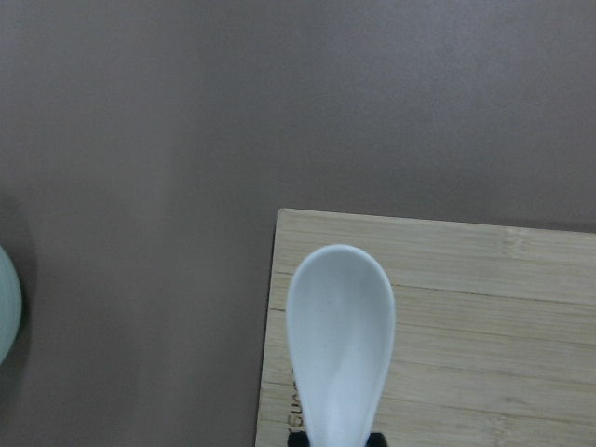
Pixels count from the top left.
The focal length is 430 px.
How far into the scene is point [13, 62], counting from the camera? 31.8 cm.
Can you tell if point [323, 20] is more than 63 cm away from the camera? No.
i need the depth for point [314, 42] 29.5 cm.
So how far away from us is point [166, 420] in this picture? 28.8 cm.
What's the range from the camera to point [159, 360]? 29.1 cm.
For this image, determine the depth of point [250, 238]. 29.0 cm.
